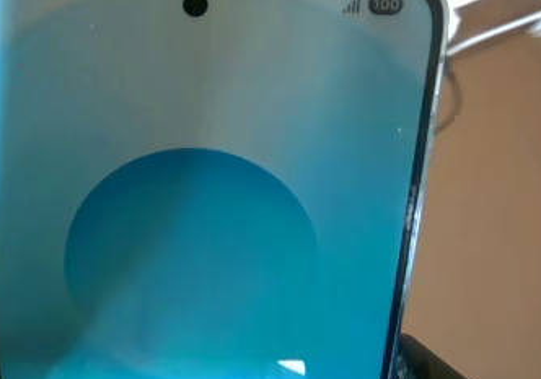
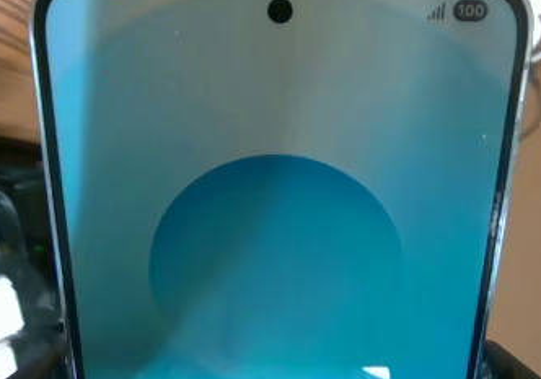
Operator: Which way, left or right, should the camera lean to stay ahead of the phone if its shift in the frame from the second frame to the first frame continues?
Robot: left
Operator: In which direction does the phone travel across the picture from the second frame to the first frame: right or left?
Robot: left
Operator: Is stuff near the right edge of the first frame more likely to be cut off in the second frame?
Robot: yes
